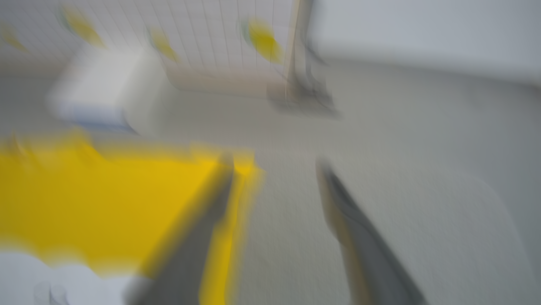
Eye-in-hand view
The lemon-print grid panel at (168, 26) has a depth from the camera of 62 centimetres.
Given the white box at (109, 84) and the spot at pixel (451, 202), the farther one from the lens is the white box at (109, 84).
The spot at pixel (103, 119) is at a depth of 56 centimetres.
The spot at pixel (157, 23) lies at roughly 61 centimetres from the camera.
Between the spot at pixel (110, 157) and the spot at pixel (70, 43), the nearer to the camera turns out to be the spot at pixel (110, 157).
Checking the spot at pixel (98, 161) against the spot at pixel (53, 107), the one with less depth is the spot at pixel (98, 161).
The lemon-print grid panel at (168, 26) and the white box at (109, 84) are 25 centimetres apart.
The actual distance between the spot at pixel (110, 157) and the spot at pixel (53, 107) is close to 54 centimetres.
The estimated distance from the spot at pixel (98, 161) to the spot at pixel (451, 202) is 47 centimetres.
